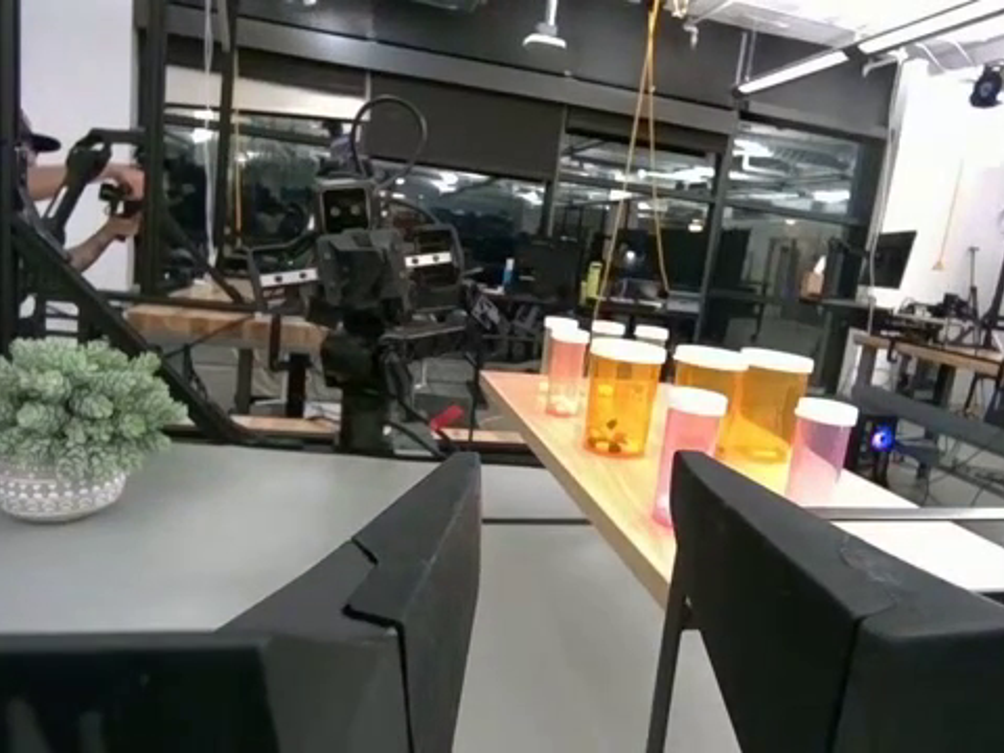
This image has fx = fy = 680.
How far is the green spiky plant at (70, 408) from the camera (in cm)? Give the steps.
Physical size ≈ 10.2 cm
Edges: (55, 469), (86, 345)
Size in pixels = √((86 − 55)² + (469 − 345)²) = 128 px
Distance = focal length × physical size / size in pixels = 680 × 10.2 / 128 = 54.2 cm
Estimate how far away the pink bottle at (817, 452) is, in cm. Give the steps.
Physical size ≈ 2.3 cm
Edges: (793, 449), (844, 456)
Size in pixels = √((844 − 793)² + (456 − 449)²) = 51 px
Distance = focal length × physical size / size in pixels = 680 × 2.3 / 51 = 30.7 cm
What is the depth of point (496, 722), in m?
0.375
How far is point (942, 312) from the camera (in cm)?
345.3
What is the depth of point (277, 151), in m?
3.905
